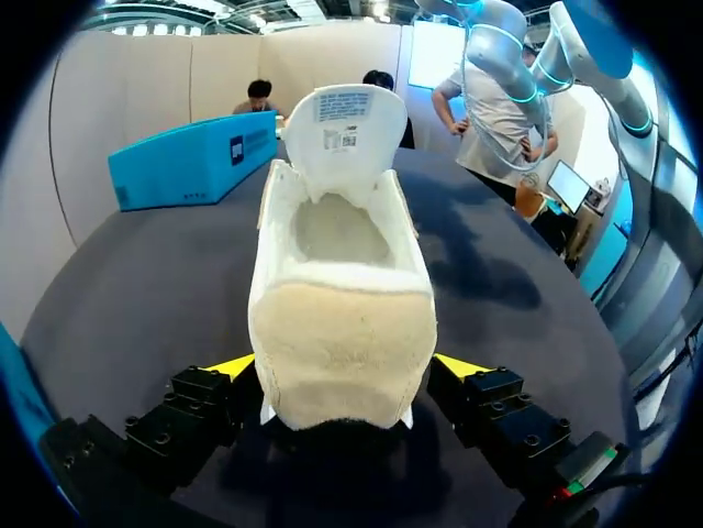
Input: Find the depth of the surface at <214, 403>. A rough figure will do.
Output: Seen from the camera, the surface at <214, 403> lies at a depth of 6 cm.
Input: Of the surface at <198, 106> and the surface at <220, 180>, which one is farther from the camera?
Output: Of the surface at <220, 180> and the surface at <198, 106>, the camera is farther from the surface at <198, 106>.
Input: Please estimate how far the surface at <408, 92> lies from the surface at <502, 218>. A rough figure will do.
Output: The surface at <408, 92> and the surface at <502, 218> are 168 cm apart.
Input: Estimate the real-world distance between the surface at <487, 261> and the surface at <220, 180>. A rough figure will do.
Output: Measured in 3D, the distance from the surface at <487, 261> to the surface at <220, 180> is 44 cm.
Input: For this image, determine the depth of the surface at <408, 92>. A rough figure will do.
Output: In this image, the depth of the surface at <408, 92> is roughly 144 cm.
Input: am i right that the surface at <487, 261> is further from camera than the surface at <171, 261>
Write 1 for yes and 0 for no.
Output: 1
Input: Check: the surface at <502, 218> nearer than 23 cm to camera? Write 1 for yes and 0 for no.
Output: 0
